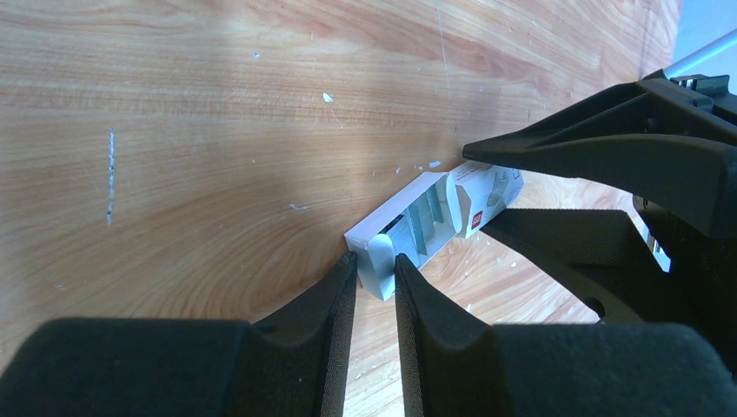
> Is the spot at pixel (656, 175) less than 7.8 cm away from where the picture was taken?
no
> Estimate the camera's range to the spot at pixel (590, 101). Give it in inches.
6.5 in
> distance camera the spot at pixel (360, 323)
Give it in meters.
0.164 m
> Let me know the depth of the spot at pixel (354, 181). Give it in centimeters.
14.8 cm
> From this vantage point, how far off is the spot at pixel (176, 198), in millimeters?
103 mm
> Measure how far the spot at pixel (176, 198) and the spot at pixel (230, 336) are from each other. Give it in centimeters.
8.2 cm
